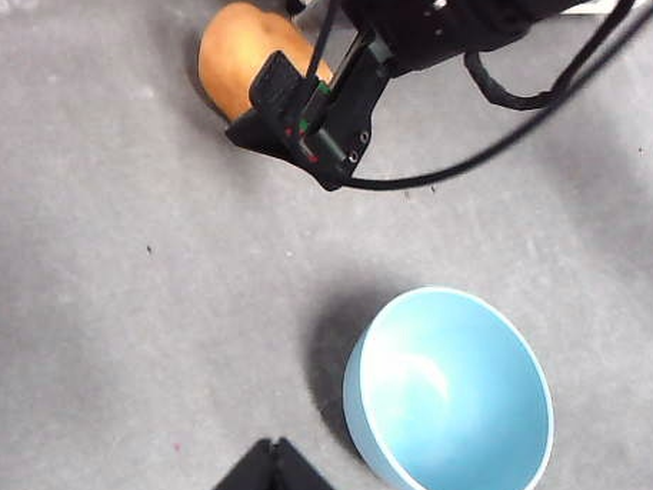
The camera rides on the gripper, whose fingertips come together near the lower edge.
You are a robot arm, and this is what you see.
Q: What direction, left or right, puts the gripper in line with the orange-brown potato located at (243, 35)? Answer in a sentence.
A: To center on the orange-brown potato located at (243, 35), the arm must translate left.
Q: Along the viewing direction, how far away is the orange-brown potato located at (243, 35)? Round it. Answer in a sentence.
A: Seen from the camera, the orange-brown potato located at (243, 35) lies at a depth of 37 centimetres.
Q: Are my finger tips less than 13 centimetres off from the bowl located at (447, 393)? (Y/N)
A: N
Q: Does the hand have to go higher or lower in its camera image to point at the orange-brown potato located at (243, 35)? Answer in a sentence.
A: For pointing at the orange-brown potato located at (243, 35), the required shift in the wrist image is up.
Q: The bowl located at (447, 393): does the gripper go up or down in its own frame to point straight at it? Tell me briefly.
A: You'd move down.
